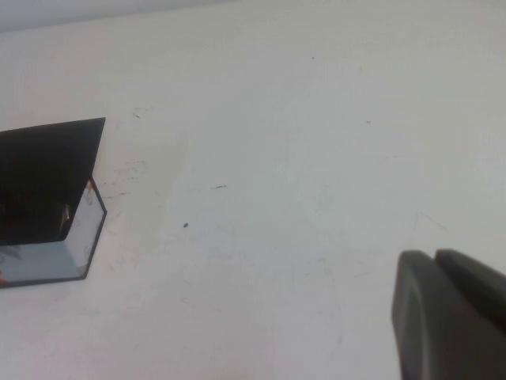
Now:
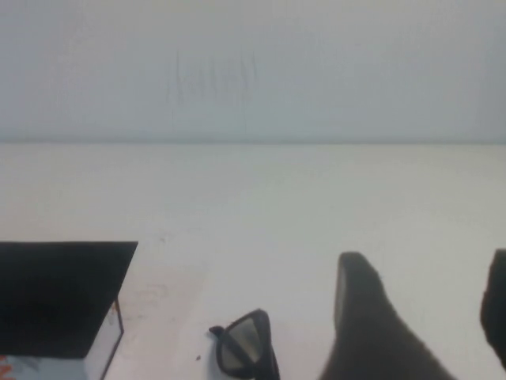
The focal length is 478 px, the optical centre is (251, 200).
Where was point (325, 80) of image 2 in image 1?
out of view
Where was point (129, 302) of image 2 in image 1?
[108, 181]
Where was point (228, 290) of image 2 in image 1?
[210, 157]
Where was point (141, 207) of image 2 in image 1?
[109, 84]
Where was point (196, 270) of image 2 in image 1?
[175, 142]
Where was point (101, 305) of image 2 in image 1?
[75, 185]
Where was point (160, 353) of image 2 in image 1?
[147, 226]
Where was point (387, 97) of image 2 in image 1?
out of view
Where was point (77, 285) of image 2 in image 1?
[46, 169]
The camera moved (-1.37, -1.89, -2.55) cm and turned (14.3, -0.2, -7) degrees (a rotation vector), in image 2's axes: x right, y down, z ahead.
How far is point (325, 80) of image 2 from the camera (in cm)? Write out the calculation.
Match in image 1: out of view, so can't triangulate
Depth by eye ≈ 70.1 cm
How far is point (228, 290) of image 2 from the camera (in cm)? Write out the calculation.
Match in image 1: (210, 157)
Lens distortion: small
With the camera's turn undone = (210, 157) rotated by (-14.3, 0.2, 7) degrees = (210, 272)
Parallax in x = 210 − 228 = -18 px
Pixels from centre = 210 − 251 = -41 px
Depth = (focal length × move right − pixels from centre × move ahead) ÷ parallax = (478 × (-1.37) − (-41) × (-2.55)) ÷ (-18) = (-654.86 − 104.55) ÷ (-18) = -759.41 ÷ (-18) = 42.2 cm
